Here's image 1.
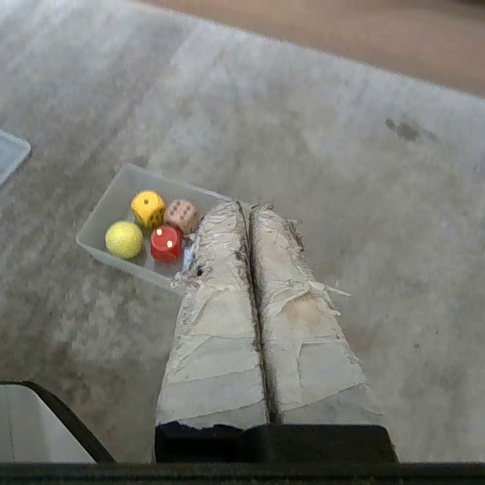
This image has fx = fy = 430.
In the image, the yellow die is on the left.
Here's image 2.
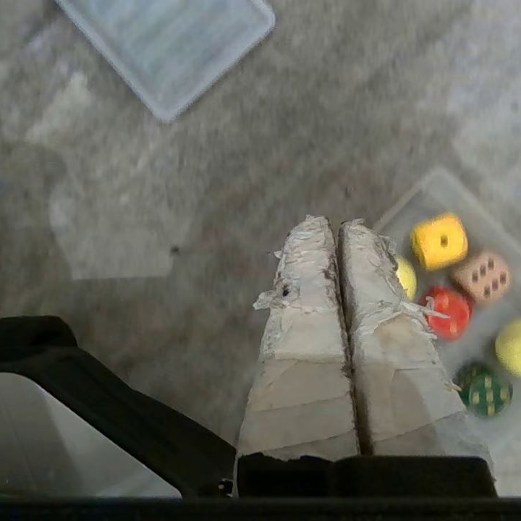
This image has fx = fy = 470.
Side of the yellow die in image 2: right.
